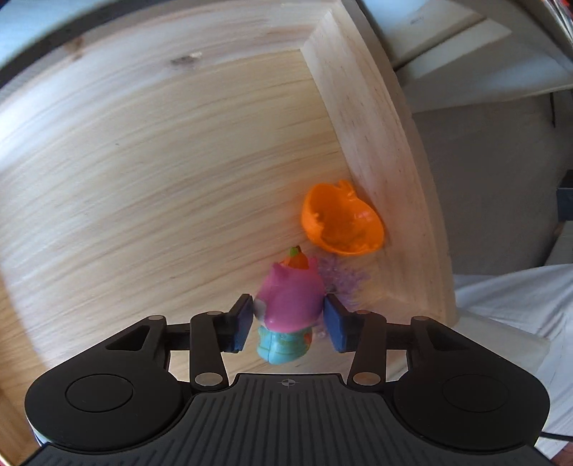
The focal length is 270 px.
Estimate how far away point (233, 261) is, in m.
0.17
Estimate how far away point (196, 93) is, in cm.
15.4
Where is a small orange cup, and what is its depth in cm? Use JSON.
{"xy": [339, 222], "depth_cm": 17.7}
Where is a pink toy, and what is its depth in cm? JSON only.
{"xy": [289, 298], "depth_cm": 12.1}
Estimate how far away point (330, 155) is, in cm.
18.8
